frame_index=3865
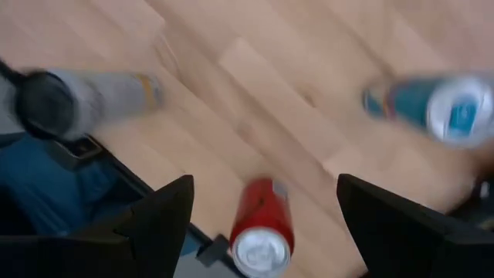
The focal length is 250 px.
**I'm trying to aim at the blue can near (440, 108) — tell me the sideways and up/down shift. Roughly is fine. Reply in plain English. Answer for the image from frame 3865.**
Slide 13 cm to the right and 2 cm up.

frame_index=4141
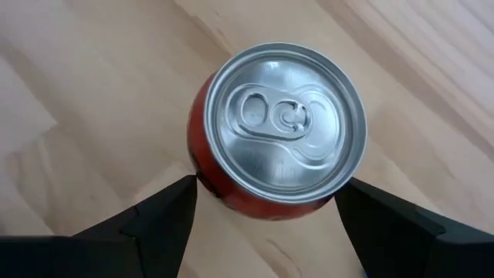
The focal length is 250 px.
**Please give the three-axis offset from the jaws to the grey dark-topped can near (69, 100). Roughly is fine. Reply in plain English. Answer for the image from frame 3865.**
You'd move 14 cm to the left, 2 cm up and 9 cm forward.

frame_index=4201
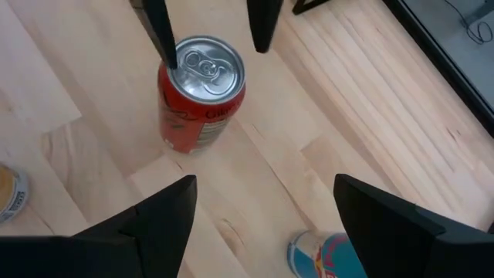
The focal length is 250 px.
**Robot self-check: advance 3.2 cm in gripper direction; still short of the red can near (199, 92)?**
yes

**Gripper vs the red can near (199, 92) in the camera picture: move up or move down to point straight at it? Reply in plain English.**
Direction: up.

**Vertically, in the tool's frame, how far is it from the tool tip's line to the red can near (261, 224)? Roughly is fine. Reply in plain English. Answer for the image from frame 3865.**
10 cm down in the wrist view.

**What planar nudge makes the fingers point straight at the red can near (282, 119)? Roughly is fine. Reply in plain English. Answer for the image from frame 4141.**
0 cm to the right and 3 cm up, then it's aligned.

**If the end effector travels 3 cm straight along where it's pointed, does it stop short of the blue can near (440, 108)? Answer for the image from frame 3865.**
yes

